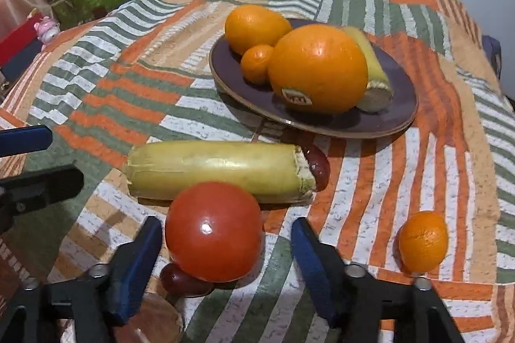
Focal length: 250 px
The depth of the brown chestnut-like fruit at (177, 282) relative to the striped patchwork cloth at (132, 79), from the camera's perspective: closer.
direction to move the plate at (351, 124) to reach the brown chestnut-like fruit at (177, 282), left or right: left
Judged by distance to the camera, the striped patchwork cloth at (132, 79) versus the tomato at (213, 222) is farther.
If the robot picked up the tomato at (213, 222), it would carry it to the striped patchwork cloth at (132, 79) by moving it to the left in the frame.
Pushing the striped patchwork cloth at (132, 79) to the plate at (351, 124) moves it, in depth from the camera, closer
